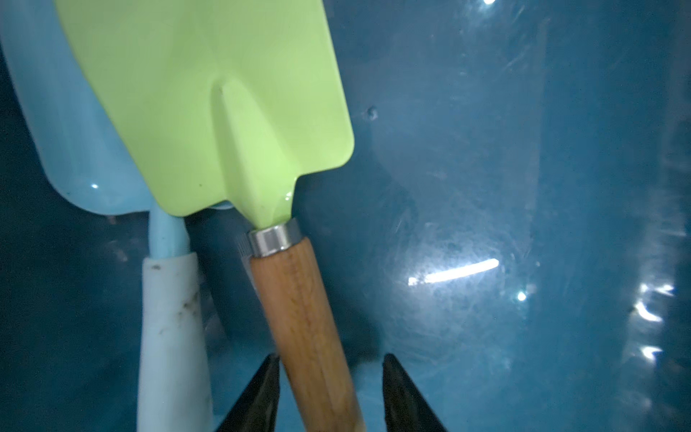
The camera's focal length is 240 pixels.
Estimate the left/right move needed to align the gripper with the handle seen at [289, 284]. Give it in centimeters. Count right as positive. -1.4
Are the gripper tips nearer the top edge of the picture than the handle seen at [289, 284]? no
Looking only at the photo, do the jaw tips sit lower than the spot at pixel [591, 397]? no
